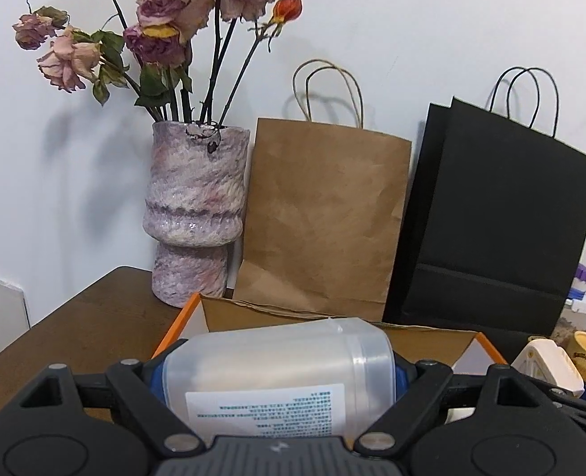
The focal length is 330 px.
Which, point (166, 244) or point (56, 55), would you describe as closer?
point (56, 55)

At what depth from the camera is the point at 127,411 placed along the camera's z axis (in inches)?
2.64

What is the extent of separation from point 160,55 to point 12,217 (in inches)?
23.73

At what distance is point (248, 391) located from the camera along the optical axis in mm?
90

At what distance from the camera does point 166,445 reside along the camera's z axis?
0.053 m

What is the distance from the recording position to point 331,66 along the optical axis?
39.7cm

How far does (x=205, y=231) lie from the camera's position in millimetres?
392

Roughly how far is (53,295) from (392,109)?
76.8cm

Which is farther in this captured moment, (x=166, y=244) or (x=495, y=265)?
(x=166, y=244)

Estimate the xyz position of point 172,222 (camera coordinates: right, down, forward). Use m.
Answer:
(-0.143, -0.020, 0.382)

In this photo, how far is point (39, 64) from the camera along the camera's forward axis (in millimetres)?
239

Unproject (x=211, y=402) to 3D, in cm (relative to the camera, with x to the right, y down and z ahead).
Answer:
(-2.4, 4.9, 8.9)

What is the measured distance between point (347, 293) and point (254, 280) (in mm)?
129

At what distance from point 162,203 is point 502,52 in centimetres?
54.3

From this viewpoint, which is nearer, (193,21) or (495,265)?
(193,21)

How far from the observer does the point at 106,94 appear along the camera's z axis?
321 mm

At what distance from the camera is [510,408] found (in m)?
0.061

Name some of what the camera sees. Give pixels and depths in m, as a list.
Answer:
- open orange-edged cardboard box [189, 317]: 0.296 m
- charger [551, 364]: 0.131 m
- brown paper bag [322, 214]: 0.424 m
- translucent plastic jar [277, 367]: 0.094 m
